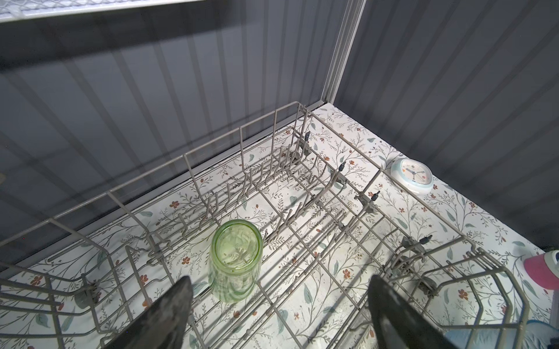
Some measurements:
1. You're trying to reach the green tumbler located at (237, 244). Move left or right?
Left.
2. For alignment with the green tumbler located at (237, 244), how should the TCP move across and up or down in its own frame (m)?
0.047 meters left; 0.083 meters down.
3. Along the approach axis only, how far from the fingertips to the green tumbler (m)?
Approx. 0.110 meters.
